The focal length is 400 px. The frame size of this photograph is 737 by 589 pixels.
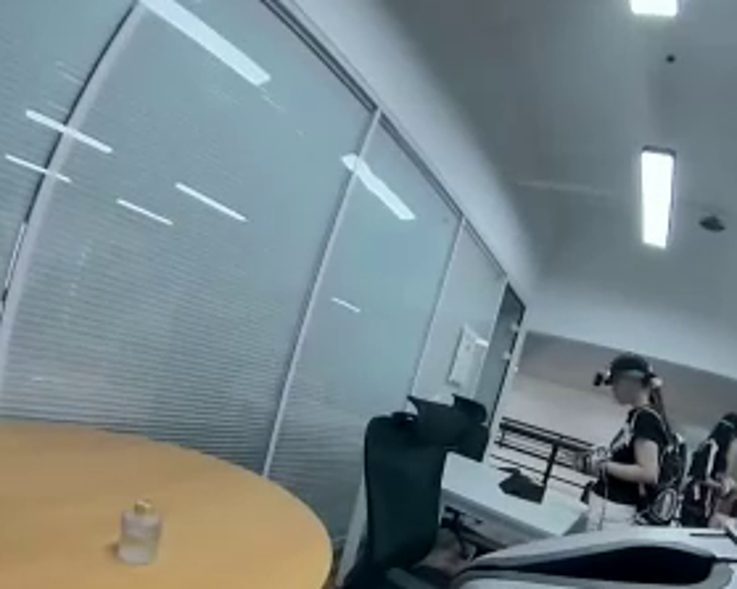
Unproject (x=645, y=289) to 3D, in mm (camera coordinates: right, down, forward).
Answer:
(2931, -199, 3747)

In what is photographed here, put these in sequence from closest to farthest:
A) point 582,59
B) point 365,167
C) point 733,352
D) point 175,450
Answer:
point 175,450, point 365,167, point 582,59, point 733,352

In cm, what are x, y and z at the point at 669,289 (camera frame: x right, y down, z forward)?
(315.7, -22.3, 362.2)

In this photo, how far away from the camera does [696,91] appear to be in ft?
7.18

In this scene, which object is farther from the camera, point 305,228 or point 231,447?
point 305,228

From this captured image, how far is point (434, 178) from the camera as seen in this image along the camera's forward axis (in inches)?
95.73

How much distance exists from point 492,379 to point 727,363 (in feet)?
8.25

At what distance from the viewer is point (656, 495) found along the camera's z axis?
145.1cm

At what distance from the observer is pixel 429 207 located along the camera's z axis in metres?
2.49

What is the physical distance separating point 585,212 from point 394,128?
8.988 ft

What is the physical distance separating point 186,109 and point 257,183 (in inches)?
14.69

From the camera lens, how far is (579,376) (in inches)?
165.50

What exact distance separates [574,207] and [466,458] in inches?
116.20

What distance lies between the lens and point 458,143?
2.63m

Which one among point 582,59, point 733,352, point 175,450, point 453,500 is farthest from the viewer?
point 733,352

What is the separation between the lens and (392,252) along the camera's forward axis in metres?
2.27

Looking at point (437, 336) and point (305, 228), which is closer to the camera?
point (305, 228)

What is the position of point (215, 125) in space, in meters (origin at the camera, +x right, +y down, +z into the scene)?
(-0.534, -0.606, 1.404)

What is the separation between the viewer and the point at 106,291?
1180mm

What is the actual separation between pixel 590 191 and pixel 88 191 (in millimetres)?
3709

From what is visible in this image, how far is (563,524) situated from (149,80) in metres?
2.23

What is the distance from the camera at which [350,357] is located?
2093 millimetres

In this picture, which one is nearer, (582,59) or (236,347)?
(236,347)
